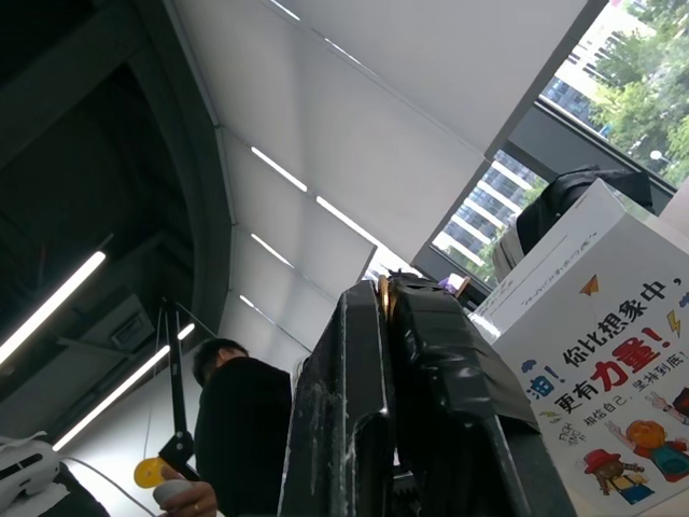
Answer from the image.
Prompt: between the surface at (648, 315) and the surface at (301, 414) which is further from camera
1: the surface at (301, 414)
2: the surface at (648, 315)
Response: 2: the surface at (648, 315)

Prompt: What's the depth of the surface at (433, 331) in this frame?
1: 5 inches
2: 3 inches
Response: 2: 3 inches

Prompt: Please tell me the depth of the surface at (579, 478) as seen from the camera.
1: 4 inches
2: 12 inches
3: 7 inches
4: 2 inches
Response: 2: 12 inches

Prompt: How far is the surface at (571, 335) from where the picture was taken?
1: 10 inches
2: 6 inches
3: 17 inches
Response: 1: 10 inches

